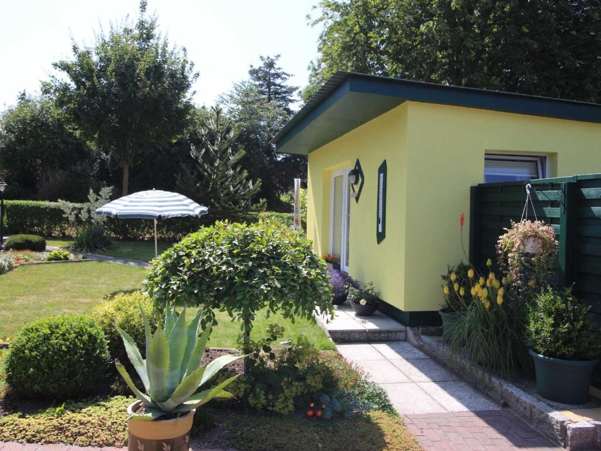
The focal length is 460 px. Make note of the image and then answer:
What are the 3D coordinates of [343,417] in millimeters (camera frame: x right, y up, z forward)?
(350, -1578, 3764)

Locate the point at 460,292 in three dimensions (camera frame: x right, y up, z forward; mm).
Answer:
(1830, -769, 5230)

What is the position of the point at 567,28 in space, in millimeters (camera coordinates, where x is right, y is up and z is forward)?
(9294, 6846, 15891)

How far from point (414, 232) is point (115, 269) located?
833 centimetres

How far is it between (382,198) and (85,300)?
5509 millimetres

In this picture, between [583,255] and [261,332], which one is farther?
[261,332]

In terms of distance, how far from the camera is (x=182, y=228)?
18219 millimetres

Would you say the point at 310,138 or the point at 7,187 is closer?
the point at 310,138

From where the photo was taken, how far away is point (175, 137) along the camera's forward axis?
69.5 ft

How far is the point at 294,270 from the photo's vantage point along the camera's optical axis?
4.02 metres

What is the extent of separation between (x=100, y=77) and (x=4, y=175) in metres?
11.4

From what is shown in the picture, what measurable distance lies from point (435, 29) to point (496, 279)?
1188cm

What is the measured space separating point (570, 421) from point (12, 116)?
98.0 ft

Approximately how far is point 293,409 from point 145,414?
1392 millimetres

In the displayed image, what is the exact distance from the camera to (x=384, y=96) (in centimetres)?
588

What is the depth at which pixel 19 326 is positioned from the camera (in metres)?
6.32

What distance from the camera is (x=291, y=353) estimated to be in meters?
4.32

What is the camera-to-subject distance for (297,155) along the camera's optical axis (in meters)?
31.8

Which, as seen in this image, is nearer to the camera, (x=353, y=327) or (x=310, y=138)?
(x=353, y=327)

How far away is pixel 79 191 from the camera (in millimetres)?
23719

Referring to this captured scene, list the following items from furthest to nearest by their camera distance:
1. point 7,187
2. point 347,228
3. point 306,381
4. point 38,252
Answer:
point 7,187, point 38,252, point 347,228, point 306,381

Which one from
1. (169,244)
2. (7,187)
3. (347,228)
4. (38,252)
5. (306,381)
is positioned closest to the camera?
(306,381)

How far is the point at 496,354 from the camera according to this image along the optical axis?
14.8 ft
